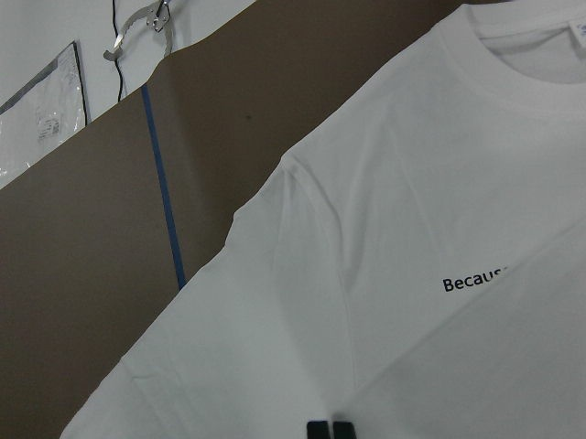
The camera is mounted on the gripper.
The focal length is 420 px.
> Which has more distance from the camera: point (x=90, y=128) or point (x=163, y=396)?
Point (x=90, y=128).
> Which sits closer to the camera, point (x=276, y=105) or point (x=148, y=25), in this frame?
Point (x=276, y=105).
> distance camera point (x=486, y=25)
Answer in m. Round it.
Approximately 0.31m.
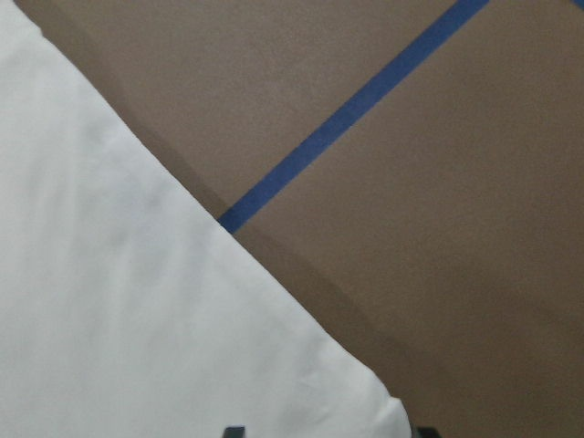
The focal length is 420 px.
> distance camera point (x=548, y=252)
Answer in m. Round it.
Approximately 0.17m.
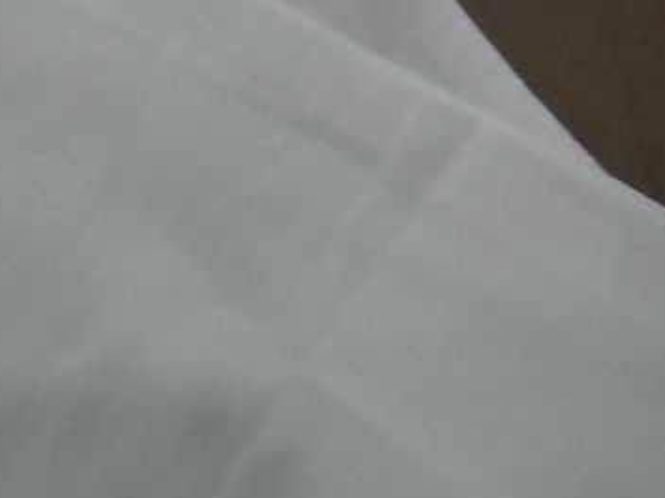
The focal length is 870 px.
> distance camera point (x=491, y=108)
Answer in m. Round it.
Approximately 0.18m.
